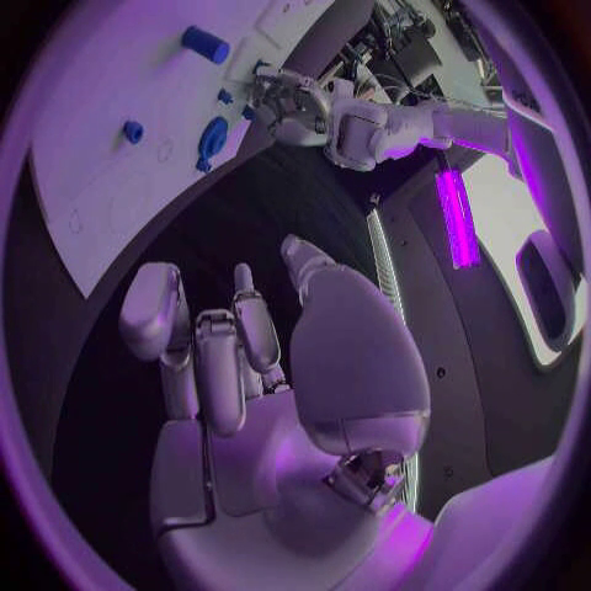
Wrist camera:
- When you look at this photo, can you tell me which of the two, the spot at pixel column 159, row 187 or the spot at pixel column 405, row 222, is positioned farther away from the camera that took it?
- the spot at pixel column 405, row 222
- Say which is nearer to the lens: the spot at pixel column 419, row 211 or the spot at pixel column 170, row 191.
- the spot at pixel column 170, row 191
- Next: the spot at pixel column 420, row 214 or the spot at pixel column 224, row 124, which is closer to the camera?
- the spot at pixel column 224, row 124
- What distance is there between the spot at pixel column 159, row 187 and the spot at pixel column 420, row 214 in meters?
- approximately 2.6 m
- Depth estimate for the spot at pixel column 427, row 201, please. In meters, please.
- approximately 1.7 m
